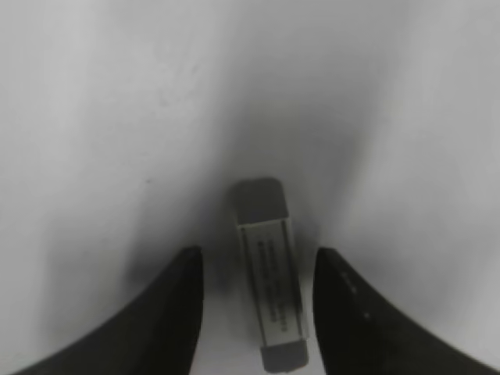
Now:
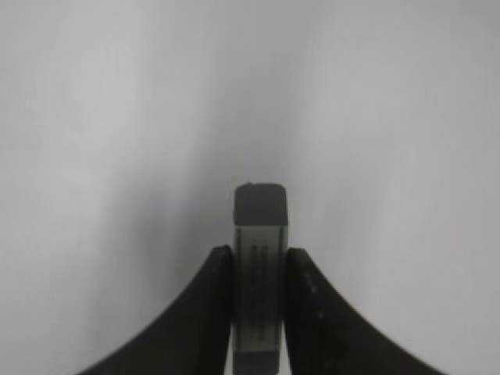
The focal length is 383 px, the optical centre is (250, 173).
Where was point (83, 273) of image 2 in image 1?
[192, 44]
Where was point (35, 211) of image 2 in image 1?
out of view
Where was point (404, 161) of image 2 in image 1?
out of view
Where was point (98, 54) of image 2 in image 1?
out of view
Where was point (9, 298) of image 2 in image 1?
[50, 70]
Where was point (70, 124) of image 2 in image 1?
out of view
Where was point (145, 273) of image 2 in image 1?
[311, 66]
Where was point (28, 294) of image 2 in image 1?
[86, 68]
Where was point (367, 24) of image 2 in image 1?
out of view
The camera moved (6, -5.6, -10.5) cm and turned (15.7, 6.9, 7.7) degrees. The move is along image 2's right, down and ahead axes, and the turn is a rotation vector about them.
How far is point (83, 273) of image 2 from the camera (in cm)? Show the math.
Same point in image 1: (192, 44)
Lens distortion: small
With the camera's turn undone = (192, 44) rotated by (-15.7, -6.9, -7.7) degrees = (138, 163)
Parallax in y = 163 - 273 = -110 px
Pixels from centre = 163 - 173 = -10 px
Depth = (focal length * move down - pixels from centre * move ahead) / parallax = (383 * (-5.6) - (-10) * (-10.5)) / (-110) = (-2144.8 - 105) / (-110) = -2249.8 / (-110) = 20.5 cm
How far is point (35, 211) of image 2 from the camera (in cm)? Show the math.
Same point in image 1: out of view, so can't triangulate
Estimated depth ≈ 19.8 cm
